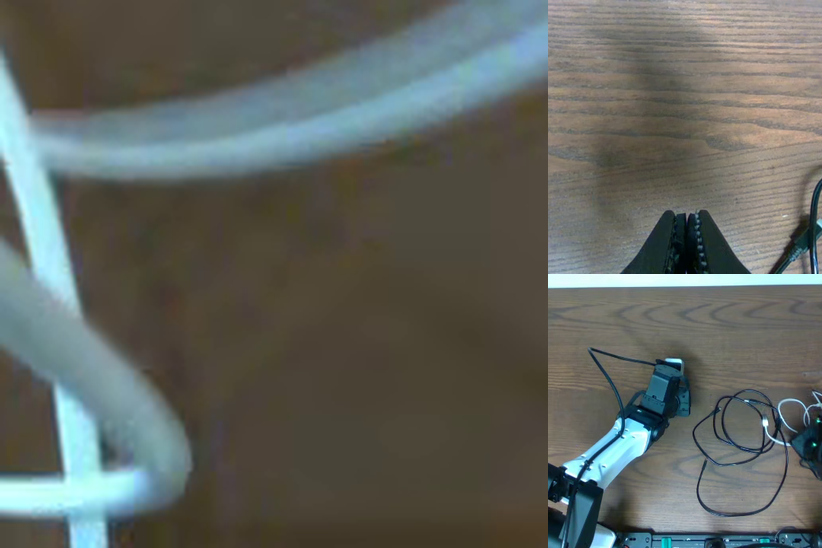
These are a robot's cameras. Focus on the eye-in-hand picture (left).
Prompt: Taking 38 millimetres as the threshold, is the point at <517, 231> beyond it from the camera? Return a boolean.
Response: True

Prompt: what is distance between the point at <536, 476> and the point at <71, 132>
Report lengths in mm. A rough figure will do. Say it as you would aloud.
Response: Forty-seven millimetres

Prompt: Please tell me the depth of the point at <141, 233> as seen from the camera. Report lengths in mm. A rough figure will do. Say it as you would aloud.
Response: Ninety millimetres

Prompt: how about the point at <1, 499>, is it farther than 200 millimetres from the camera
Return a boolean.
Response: False

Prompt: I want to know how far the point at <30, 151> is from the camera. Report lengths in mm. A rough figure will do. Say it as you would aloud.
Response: Ninety-one millimetres

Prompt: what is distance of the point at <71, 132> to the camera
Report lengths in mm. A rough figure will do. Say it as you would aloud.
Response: Ninety millimetres

